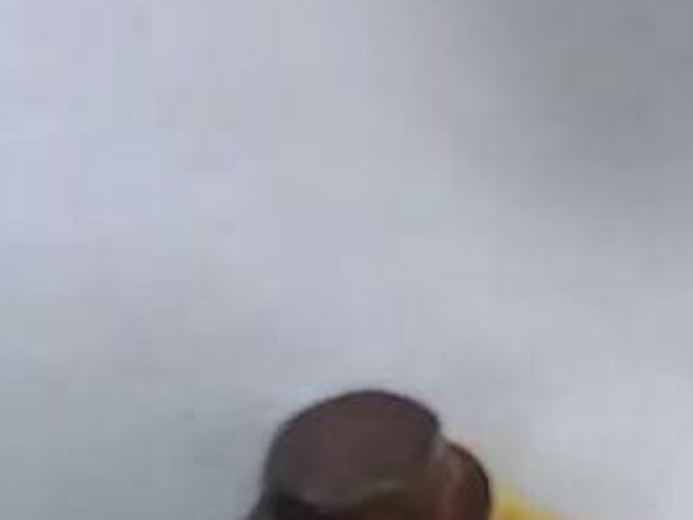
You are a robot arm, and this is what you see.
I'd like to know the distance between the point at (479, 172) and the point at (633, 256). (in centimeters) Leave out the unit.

1.8

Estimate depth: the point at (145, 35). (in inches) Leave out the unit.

4.7

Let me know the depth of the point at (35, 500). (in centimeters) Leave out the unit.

14.2

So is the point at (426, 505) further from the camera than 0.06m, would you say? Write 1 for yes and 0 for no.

1

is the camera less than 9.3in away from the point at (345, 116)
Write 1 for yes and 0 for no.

1

